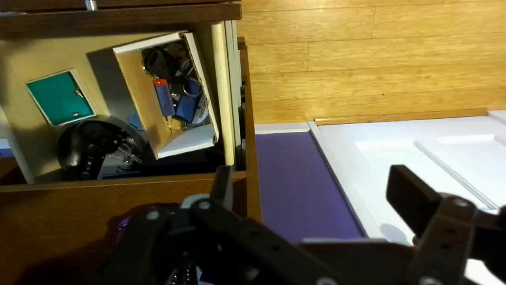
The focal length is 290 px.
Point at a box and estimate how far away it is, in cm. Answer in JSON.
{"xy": [171, 143], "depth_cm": 40.7}
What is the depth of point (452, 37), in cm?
138.0
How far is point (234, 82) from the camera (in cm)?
39.8
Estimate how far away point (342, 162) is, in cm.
119.9
